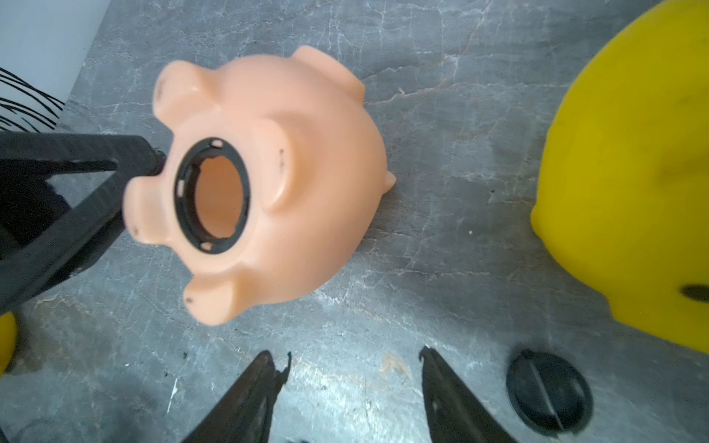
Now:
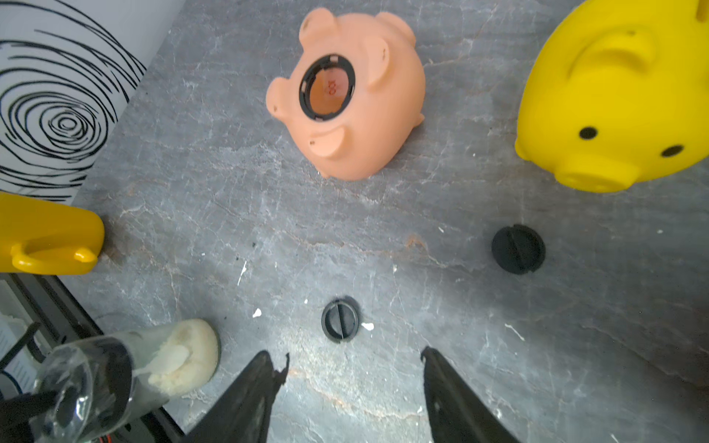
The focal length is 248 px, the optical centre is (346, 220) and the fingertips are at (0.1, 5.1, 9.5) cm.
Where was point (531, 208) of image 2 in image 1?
[562, 321]
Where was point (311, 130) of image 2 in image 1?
[194, 268]
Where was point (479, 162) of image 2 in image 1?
[479, 244]
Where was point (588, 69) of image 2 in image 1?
out of view
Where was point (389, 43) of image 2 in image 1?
[296, 126]
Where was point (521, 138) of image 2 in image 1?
[546, 237]
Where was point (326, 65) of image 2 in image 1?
[211, 153]
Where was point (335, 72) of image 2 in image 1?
[226, 162]
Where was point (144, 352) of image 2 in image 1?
out of view
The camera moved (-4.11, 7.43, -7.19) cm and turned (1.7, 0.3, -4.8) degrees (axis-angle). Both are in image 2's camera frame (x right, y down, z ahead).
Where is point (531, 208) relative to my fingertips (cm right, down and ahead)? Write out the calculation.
Same point in image 1: (562, 321)
Lens distortion: small
Corrected for the turn = (562, 321) rotated by (-1.7, -0.3, 4.8) degrees = (553, 347)
Shift in y = 347 - 208 = 139 px
Pixels from centre = 347 - 220 = 127 px
Depth = (focal length * move down - pixels from centre * move ahead) / shift = (248 * 7.43 - 127 * (-7.19)) / 139 = (1842.64 - (-913.13)) / 139 = 2755.77 / 139 = 19.8 cm
Right of the camera = (x - centre x) * depth / focal length = (531 - 346) * 19.8 / 248 = 14.8 cm
Down from the camera = (y - centre y) * depth / focal length = (208 - 220) * 19.8 / 248 = -1.0 cm
From the fingertips = (right, down, depth) - fingertips = (14.8, -1.0, 19.8) - (0.1, 5.1, 9.5) = (14.7, -6.1, 10.3) cm
Between the fingers? no
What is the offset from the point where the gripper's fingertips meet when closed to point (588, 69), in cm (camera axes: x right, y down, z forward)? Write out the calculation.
Same point in image 1: out of view, so can't triangulate
Depth by eye ≈ 12.8 cm
Right of the camera ≈ 12.5 cm
Down from the camera ≈ -7.3 cm
From the fingertips = (right, down, depth) - fingertips = (12.5, -7.3, 12.8) - (0.1, 5.1, 9.5) = (12.4, -12.4, 3.3) cm
Between the fingers? no
